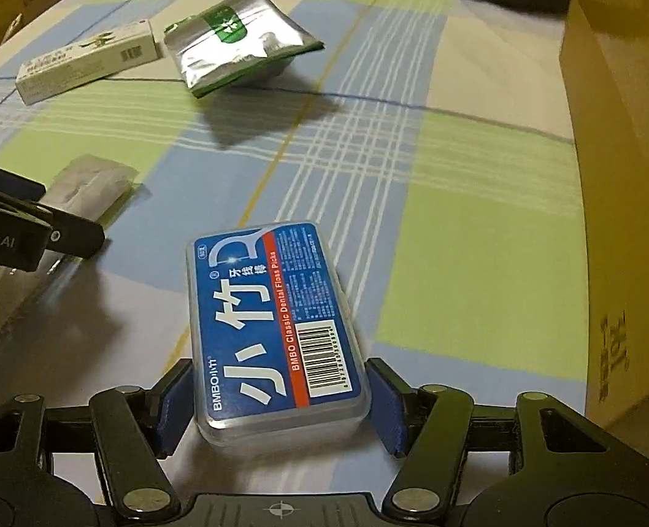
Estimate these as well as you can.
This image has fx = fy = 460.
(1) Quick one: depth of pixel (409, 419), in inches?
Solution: Looks like 3.9 in.
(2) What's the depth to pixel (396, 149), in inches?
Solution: 10.2 in or so.
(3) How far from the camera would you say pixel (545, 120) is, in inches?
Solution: Maybe 11.0 in.
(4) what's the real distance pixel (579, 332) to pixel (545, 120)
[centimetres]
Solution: I'd say 16.5 cm.
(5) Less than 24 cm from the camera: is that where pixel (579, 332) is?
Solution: yes
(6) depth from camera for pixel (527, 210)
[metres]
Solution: 0.230 m from the camera.
